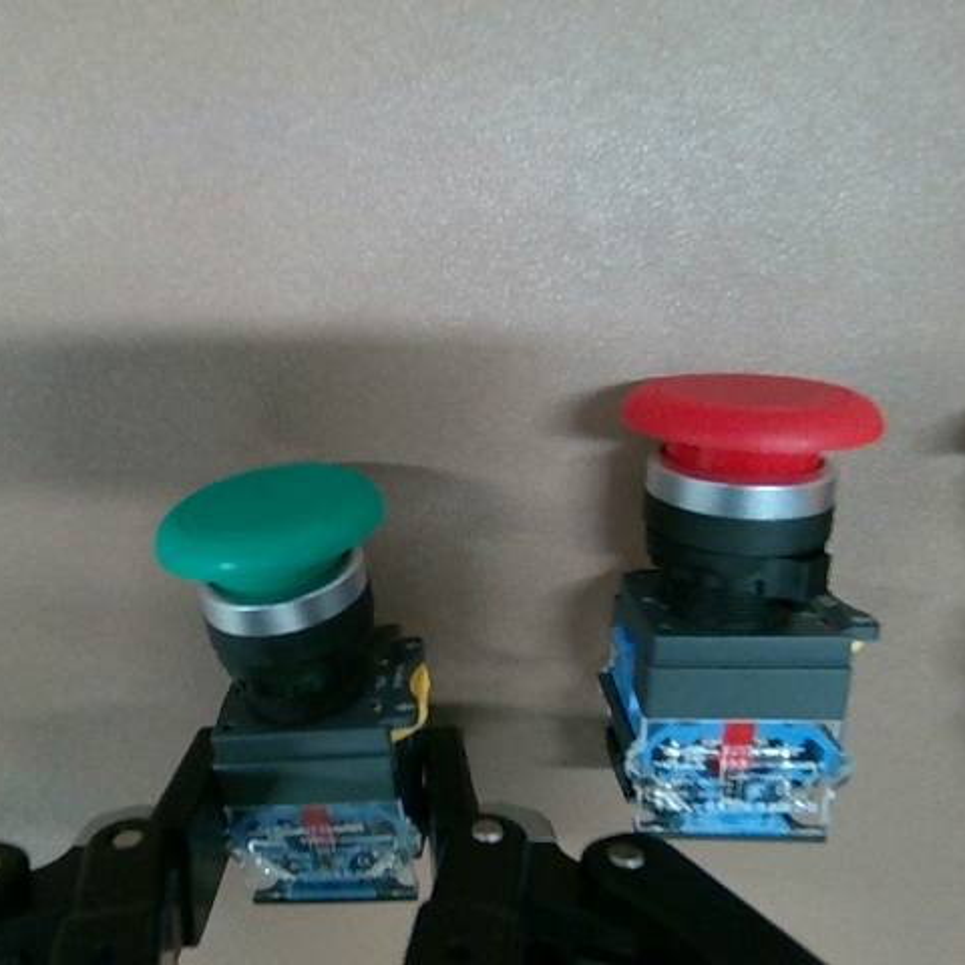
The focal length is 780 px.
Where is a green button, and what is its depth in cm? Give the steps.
Location: (268, 533)
Endpoints: (161, 562), (383, 507)
Apparent span = sqrt((383 - 161)**2 + (562 - 507)**2) = 229 px
Real span ~ 3.6 cm
Depth = focal length * real span / apparent span = 780 * 3.6 / 229 = 12.3 cm
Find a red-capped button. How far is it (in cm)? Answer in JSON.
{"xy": [732, 427], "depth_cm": 10.9}
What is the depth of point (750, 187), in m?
0.126
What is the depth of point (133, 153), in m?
0.134
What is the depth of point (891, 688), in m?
0.146
